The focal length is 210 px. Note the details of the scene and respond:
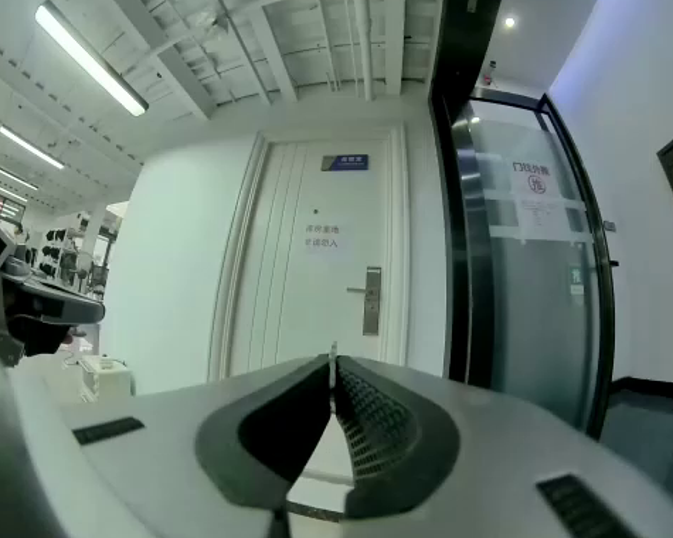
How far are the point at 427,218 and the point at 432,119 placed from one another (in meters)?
0.791

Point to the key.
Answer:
(332,354)

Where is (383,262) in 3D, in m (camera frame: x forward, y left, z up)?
(1.101, -0.244, 0.032)

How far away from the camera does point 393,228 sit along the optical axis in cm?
109.5

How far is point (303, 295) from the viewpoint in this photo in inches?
43.93

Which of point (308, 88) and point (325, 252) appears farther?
point (308, 88)

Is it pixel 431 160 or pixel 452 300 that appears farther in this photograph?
pixel 431 160

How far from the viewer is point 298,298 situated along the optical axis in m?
1.116

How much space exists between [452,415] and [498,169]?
1315mm

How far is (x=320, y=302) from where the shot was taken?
109.6cm

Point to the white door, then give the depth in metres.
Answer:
(302, 312), 1.096 metres

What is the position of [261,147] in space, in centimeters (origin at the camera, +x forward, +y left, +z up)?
(137.4, 54.7, 87.8)

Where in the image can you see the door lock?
(371, 300)

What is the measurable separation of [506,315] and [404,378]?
3.224ft

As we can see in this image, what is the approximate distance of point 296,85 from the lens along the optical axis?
1.486m

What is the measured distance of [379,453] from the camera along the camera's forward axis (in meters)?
0.072

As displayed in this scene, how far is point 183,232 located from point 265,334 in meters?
0.914

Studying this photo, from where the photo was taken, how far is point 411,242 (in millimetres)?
1073

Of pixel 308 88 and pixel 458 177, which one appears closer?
pixel 458 177

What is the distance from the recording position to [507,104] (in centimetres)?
100.4
